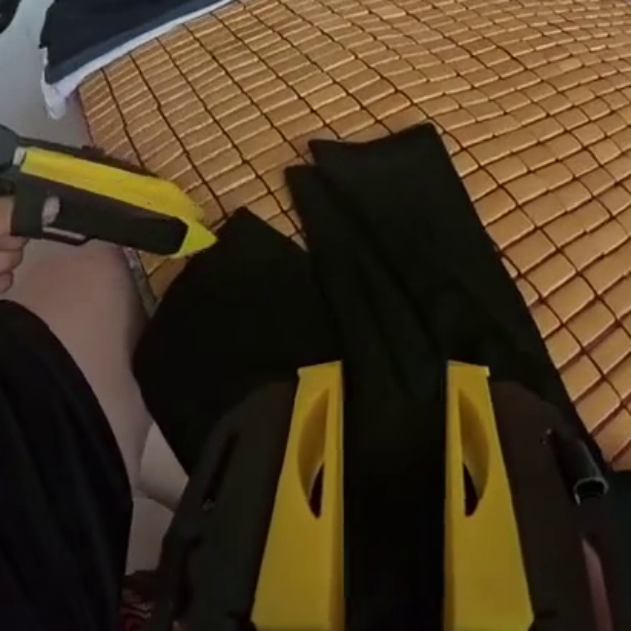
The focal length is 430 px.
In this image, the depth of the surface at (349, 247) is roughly 29 centimetres.
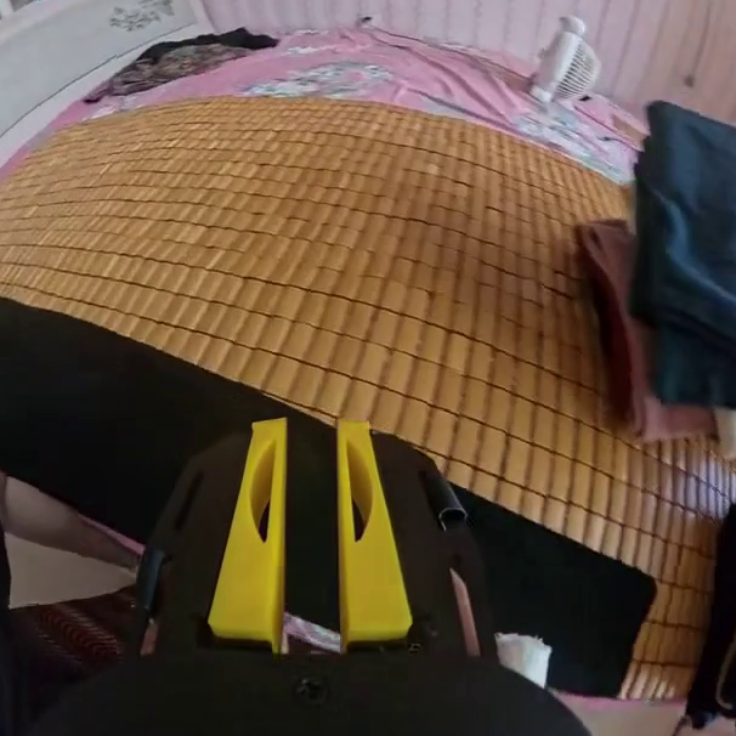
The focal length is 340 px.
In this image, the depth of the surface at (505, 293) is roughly 34 centimetres.
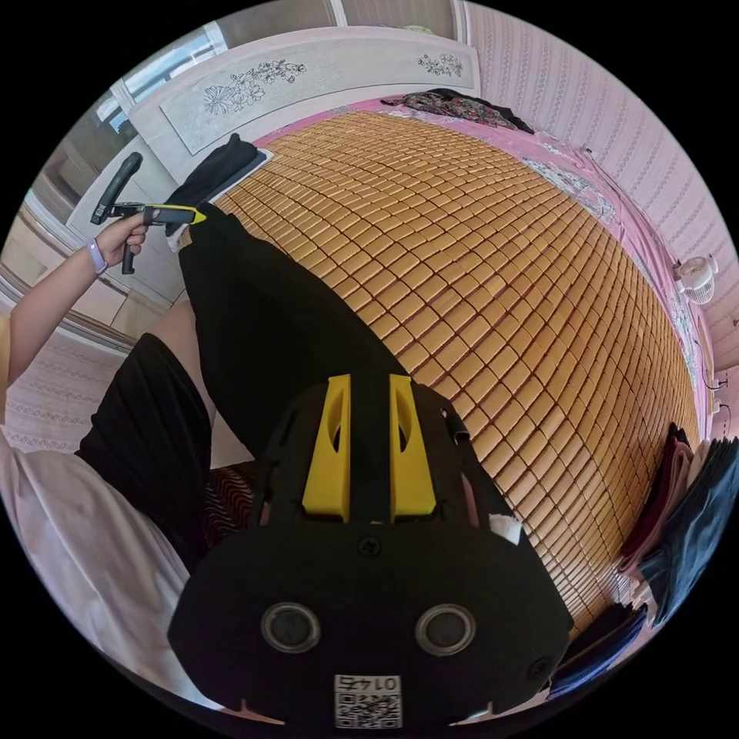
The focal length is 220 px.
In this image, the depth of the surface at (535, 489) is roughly 17 centimetres.
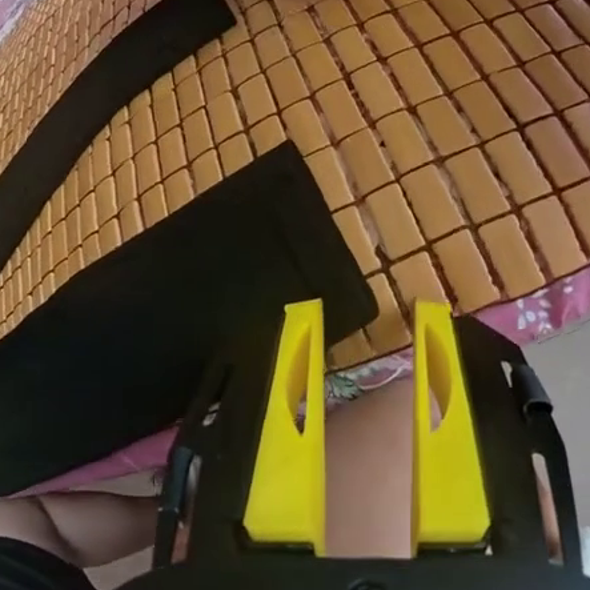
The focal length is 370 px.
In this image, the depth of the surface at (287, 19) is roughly 22 centimetres.
